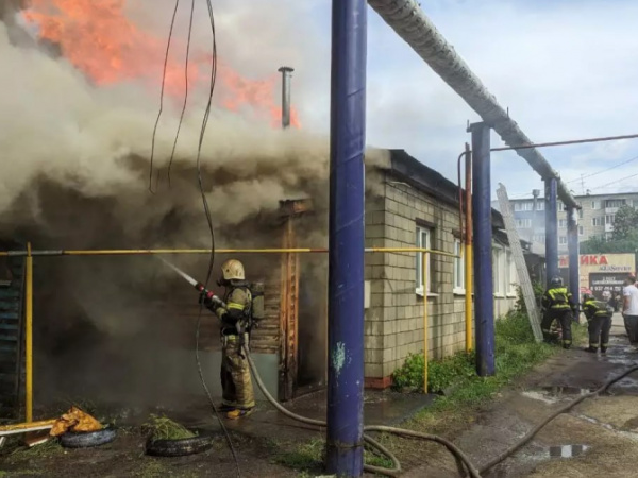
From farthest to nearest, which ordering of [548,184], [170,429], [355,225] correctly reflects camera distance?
[548,184] > [170,429] > [355,225]

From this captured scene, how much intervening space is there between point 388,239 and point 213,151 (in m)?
2.78

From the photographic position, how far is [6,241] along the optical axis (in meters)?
7.72

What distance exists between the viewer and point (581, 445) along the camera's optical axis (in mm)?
5769

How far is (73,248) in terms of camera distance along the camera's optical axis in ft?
26.6

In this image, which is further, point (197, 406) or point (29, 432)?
point (197, 406)

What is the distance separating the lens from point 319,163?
25.1ft

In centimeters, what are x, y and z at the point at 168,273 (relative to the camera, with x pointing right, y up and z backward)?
(-212, -49, -830)

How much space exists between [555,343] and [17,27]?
12560mm

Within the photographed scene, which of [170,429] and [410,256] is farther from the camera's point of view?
[410,256]

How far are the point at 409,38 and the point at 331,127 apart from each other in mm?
2738

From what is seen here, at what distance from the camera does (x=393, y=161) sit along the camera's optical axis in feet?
27.3

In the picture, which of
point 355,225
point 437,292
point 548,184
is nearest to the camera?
point 355,225

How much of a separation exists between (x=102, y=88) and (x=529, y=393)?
6.97m

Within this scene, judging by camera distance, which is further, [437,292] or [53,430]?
[437,292]

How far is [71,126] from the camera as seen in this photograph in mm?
6190

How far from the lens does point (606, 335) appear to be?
13.3m

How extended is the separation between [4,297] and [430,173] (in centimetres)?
646

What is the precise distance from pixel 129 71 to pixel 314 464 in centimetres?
490

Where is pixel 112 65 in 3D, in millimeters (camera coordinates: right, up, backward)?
(-2375, 2002, -6802)

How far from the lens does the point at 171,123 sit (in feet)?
22.5

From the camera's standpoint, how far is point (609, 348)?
14.0 m

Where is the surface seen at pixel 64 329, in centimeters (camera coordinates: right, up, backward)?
(-370, -132, -863)
